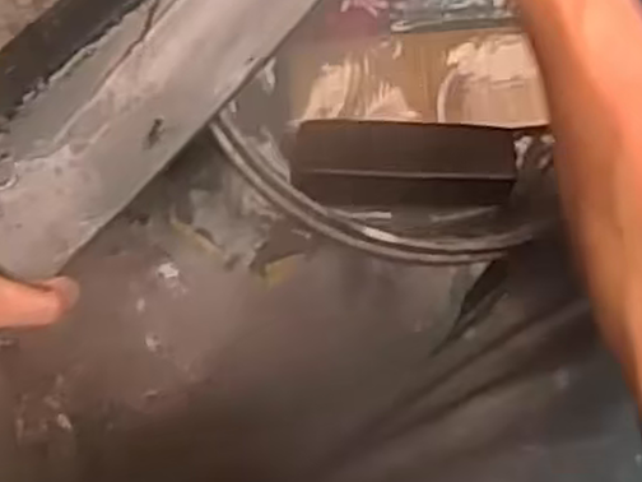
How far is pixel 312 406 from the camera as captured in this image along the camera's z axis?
857mm

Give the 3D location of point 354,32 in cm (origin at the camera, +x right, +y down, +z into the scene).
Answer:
(2.4, -15.1, 70.6)

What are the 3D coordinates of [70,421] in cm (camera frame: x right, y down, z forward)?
(-20.3, 14.7, 81.5)

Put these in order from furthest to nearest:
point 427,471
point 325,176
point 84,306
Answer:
point 84,306, point 325,176, point 427,471

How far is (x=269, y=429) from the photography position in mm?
851

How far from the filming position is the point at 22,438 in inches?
31.74

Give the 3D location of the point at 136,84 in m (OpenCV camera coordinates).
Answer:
(-0.092, -0.079, 0.495)

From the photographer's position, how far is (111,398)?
822mm

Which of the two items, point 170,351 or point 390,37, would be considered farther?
point 170,351

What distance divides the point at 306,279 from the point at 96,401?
0.20m

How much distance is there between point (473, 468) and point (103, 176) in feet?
0.76

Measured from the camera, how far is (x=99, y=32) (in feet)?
1.61

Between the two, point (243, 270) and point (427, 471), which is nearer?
point (427, 471)

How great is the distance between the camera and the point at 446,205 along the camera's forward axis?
723 mm

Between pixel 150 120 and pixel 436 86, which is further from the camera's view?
pixel 436 86

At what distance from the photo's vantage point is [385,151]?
71.1 centimetres

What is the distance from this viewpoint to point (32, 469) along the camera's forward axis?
2.644 ft

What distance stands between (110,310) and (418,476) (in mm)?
425

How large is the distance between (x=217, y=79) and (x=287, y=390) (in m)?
0.40

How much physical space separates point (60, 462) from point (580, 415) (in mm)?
492

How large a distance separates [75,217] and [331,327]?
39.5 cm

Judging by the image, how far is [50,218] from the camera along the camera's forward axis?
49.0 centimetres

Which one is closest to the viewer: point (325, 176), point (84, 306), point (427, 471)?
point (427, 471)
